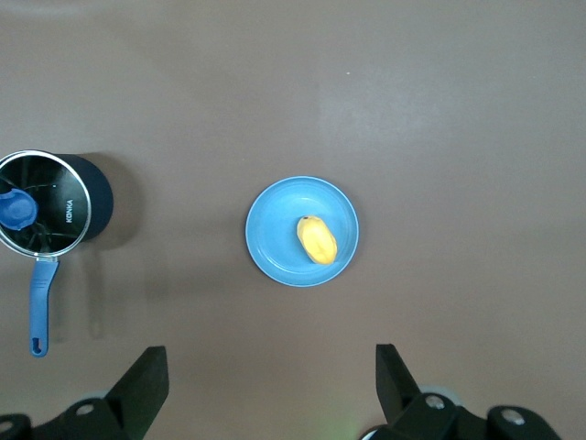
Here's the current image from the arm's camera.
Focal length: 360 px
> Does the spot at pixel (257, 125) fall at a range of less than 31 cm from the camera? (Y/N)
N
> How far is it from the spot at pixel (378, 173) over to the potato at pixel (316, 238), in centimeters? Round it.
16 cm
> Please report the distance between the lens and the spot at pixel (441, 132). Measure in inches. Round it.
24 in
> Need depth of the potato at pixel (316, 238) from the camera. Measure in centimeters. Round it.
59 cm
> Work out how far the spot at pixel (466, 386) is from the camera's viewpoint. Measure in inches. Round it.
27 in
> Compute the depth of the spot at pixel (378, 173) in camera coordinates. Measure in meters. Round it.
0.63 m
